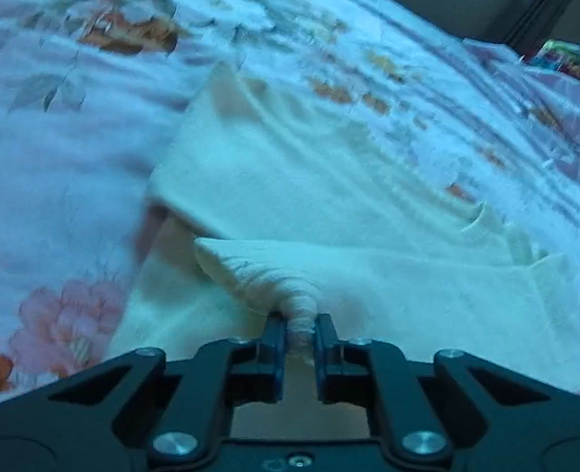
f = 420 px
Tell me: the point at (31, 32) or the floral bedsheet located at (0, 121), which is nearer the camera?
The floral bedsheet located at (0, 121)
Estimate the camera's range to the point at (212, 300). Use inches. A rough figure will do. Don't use digits.
Eight inches
The point at (11, 129) — depth (inches)? A rough figure will do. Don't use digits.
Eight inches
Distance of the cream sweater located at (312, 178) from the lens (inches)? A rough figure will do. Don't use digits.
Eleven inches
Which is closest to the camera between the point at (530, 246) and the point at (577, 158)?
The point at (530, 246)
